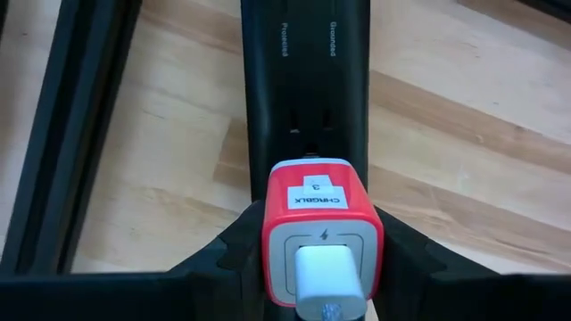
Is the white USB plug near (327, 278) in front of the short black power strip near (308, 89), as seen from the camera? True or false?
True
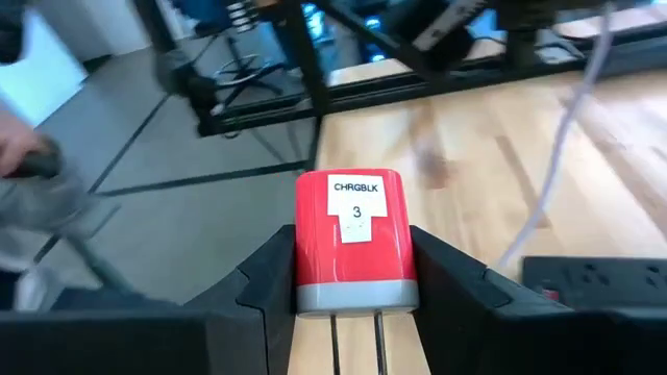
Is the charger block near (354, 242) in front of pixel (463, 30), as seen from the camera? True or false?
True
